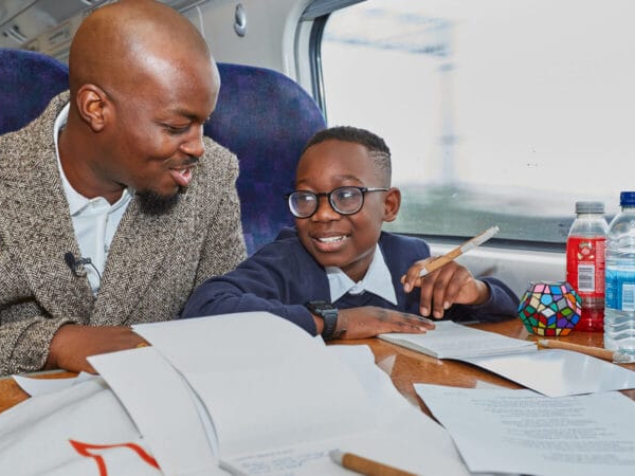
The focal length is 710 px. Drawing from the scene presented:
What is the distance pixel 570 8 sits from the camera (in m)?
1.81

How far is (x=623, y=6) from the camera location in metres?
1.69

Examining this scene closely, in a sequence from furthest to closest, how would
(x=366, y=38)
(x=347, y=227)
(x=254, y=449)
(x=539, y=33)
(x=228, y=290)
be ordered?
(x=366, y=38), (x=539, y=33), (x=347, y=227), (x=228, y=290), (x=254, y=449)

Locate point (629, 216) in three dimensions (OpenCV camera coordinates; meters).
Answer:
(0.58, -0.04, 1.34)

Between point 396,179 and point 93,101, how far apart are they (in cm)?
128

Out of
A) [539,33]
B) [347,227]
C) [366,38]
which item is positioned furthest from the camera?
[366,38]

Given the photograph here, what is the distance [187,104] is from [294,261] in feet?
1.39

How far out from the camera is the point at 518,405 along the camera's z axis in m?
0.84

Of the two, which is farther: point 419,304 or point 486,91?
point 486,91

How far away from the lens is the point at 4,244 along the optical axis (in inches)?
49.7

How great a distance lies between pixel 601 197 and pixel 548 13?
1.63 ft

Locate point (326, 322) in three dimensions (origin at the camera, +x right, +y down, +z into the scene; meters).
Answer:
(0.02, 0.15, 1.24)

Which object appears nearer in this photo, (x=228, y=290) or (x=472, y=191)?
(x=228, y=290)

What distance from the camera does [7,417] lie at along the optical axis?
0.73 meters

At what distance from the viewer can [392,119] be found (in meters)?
2.42

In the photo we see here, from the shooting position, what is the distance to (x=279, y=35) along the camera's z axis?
2.51 metres

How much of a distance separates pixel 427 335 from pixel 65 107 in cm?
86

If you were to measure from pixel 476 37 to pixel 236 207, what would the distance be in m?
0.91

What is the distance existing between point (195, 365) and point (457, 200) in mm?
1623

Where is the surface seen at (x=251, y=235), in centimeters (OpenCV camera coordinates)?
(-19, -1, 203)

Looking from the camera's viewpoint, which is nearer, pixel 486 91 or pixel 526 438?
pixel 526 438

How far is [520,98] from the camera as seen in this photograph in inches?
77.4

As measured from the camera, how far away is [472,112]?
2.11 m
